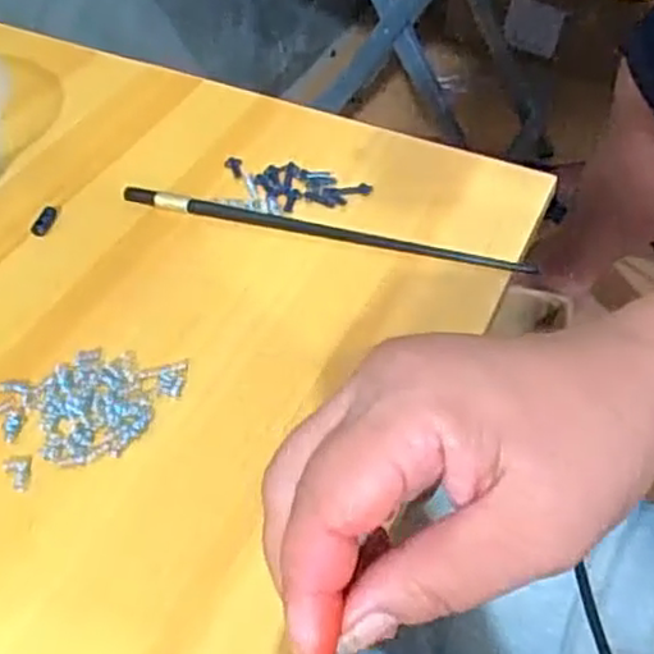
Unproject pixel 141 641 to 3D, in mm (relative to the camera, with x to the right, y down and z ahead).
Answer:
(-66, 111, 314)

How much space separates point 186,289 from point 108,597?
0.156 m

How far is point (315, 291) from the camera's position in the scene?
0.434m

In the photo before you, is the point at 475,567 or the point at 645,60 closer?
the point at 475,567

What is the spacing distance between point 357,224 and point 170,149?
0.130 metres

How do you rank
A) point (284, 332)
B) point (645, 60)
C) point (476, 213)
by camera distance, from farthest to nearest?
1. point (645, 60)
2. point (476, 213)
3. point (284, 332)

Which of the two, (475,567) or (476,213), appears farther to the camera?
(476,213)

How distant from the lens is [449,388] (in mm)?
213

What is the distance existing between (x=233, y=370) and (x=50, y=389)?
8.3cm

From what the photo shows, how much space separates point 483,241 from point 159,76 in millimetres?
260

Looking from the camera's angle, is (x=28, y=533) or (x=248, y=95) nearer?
(x=28, y=533)

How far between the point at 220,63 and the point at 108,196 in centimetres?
76.3

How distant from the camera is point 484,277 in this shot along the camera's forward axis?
0.437 m

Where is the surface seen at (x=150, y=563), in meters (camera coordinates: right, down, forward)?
(-0.068, 0.090, 0.335)

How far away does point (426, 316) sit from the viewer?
42.4 cm

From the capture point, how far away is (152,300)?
0.425 metres

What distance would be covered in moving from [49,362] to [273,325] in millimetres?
108

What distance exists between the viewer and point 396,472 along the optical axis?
8.32 inches

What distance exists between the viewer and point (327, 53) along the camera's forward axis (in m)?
1.333

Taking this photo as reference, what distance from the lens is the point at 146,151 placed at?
19.65 inches

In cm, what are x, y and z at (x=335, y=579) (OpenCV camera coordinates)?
(0.2, 6.3, 22.1)

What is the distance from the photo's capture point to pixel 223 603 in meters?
0.322

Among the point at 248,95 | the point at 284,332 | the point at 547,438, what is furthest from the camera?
the point at 248,95
